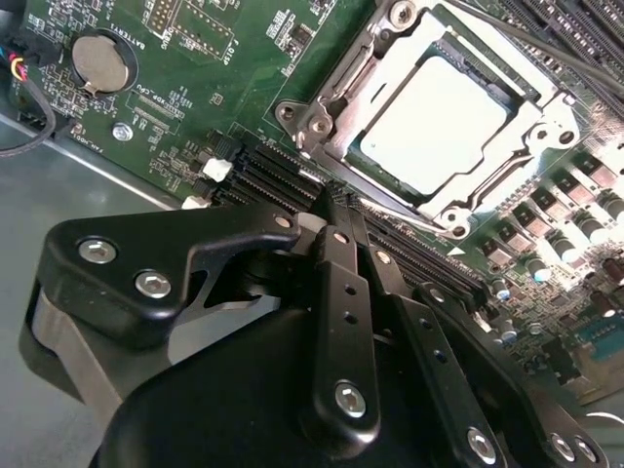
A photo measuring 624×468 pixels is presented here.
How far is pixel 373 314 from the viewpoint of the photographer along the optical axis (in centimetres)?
10.6

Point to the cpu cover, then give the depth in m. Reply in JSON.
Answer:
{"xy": [336, 93], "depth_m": 0.140}

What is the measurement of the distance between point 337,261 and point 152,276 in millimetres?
51

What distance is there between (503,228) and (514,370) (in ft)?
0.314

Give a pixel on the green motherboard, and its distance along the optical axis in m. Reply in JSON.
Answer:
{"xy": [196, 108], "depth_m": 0.153}

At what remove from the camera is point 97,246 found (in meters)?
0.072

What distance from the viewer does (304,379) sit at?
0.067 m

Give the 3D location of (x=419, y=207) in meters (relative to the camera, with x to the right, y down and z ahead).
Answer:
(0.047, -0.011, 0.165)

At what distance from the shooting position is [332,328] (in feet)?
0.252

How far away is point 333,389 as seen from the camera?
6.3cm

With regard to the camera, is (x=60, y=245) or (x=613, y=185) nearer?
(x=60, y=245)

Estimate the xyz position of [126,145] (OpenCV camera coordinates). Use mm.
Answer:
(-78, -37, 164)

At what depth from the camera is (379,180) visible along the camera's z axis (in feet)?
0.538

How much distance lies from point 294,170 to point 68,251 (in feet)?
0.349

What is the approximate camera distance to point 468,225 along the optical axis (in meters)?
0.176

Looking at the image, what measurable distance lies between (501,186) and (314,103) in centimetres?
8.3

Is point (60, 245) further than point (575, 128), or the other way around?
point (575, 128)

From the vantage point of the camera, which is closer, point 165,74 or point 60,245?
point 60,245

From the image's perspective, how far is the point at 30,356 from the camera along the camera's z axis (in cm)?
7.7
